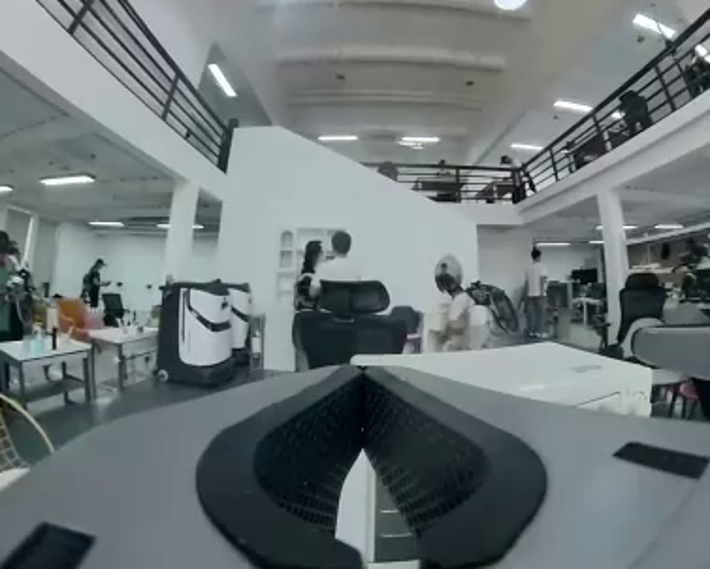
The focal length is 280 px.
Which of the surface at [183, 349] and the surface at [225, 185] is the camera farther from?
The surface at [225, 185]
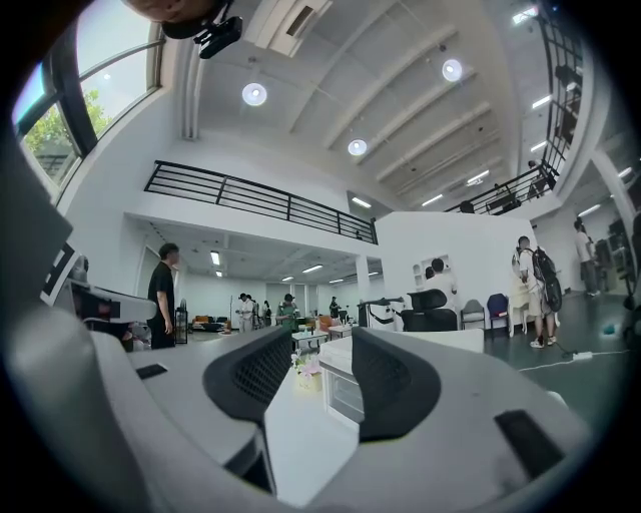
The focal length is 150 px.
Which of the surface at [238, 185] and the surface at [211, 283] is the camera farther from?
The surface at [211, 283]
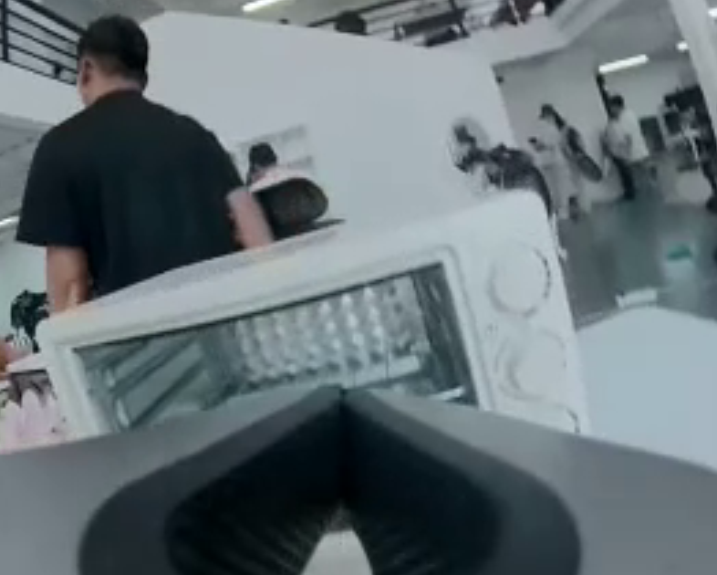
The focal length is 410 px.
Which of the surface at [53, 217] and the surface at [359, 102] is the camera farther from?
The surface at [359, 102]
